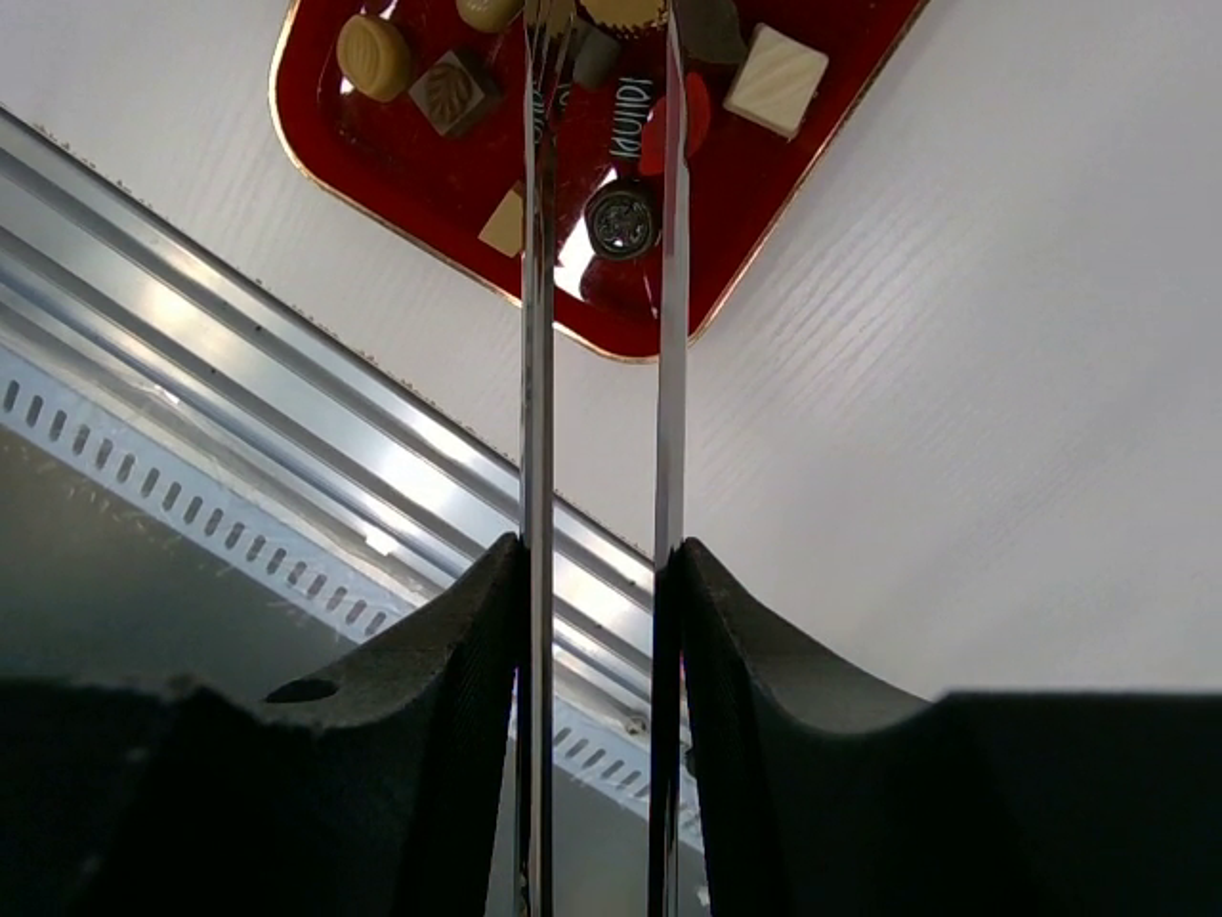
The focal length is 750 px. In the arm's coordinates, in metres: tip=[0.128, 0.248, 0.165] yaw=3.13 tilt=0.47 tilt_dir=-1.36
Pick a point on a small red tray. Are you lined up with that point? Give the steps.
Small red tray: pixel (434, 190)
Spot straight below the gripper: (647, 357)
Offset right in the image ≈ -0.079 m
Offset up in the image ≈ 0.055 m
Image right, in the arm's axes = (cos(yaw), sin(yaw)) = (cos(3.13), sin(3.13)) = (-1.000, 0.012)
Image up, in the arm's axes = (-sin(yaw), cos(yaw)) = (-0.012, -1.000)
Move = offset right * image right + offset up * image up = -0.079 * (-1.000, 0.012) + 0.055 * (-0.012, -1.000) = (0.078, -0.056) m
Goal = tip + move = (0.128, 0.248) + (0.078, -0.056) = (0.206, 0.192) m
Length of the move = sqrt(0.078^2 + (-0.056)^2) = 0.096 m
Lined up (within 0.02 m)? 0.096 >= 0.02, so no
